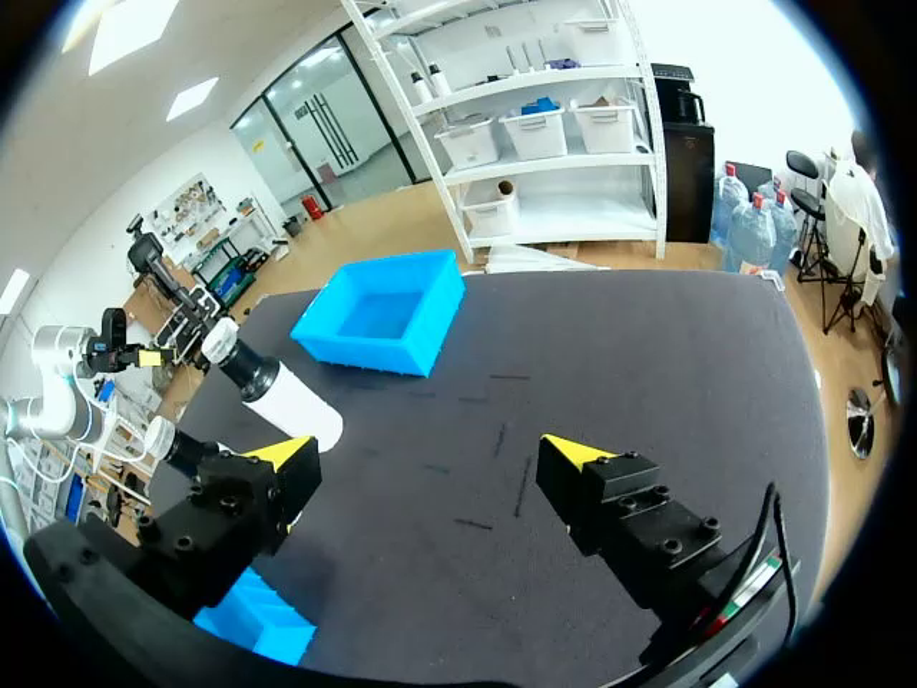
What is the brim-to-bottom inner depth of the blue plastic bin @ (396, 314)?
2.6 in
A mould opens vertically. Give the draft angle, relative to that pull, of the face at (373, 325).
88°
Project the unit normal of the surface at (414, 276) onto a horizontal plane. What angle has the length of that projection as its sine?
83°
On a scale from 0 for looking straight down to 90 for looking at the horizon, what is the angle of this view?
44°
